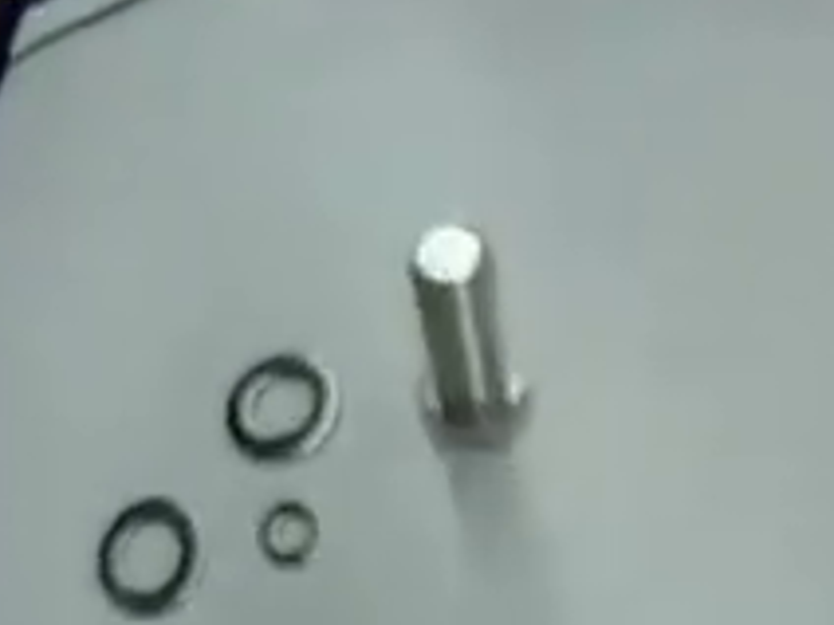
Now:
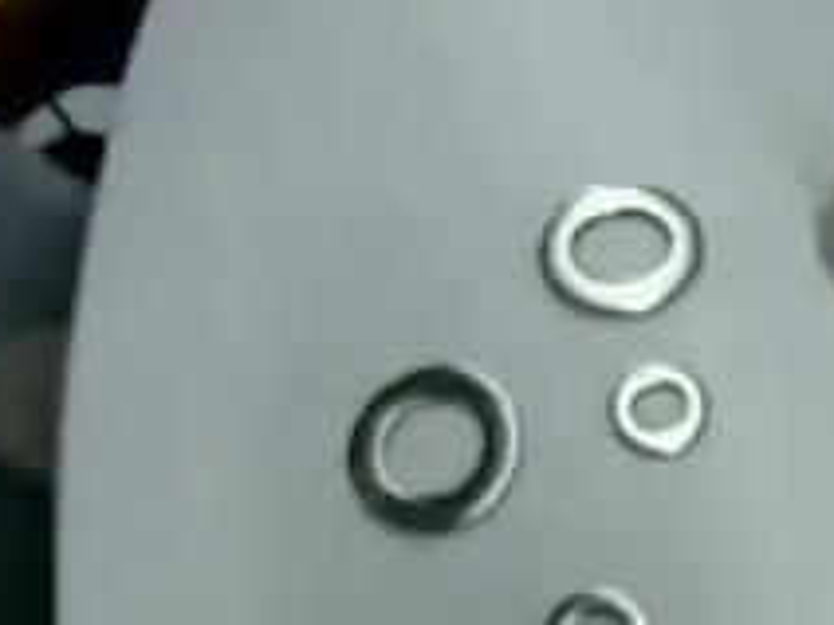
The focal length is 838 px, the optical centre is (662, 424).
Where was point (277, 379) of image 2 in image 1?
[62, 502]
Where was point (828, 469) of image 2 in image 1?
[417, 580]
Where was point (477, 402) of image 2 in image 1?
[188, 526]
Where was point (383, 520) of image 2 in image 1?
[128, 610]
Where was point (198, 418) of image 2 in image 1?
[12, 529]
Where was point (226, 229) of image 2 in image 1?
[30, 375]
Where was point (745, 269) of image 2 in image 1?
[379, 421]
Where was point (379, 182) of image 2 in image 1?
[135, 342]
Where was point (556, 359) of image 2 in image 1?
[242, 494]
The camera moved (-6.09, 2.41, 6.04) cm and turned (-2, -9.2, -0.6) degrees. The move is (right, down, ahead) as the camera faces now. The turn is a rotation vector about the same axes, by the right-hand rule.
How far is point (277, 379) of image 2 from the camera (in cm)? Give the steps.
Same point in image 1: (62, 502)
Lens distortion: too large to triangulate
Depth ≈ 17.2 cm
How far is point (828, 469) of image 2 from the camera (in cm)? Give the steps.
Same point in image 1: (417, 580)
Lens distortion: too large to triangulate
Depth ≈ 15.6 cm
